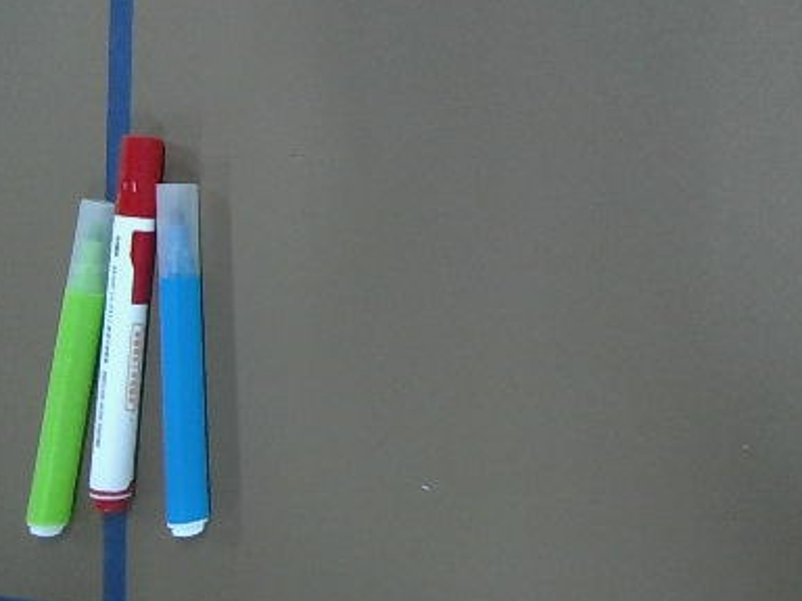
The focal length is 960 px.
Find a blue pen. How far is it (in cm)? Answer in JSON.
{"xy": [186, 378], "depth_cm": 36.4}
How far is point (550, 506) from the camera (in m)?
0.345
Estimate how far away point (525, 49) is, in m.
0.346
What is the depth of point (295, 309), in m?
0.365
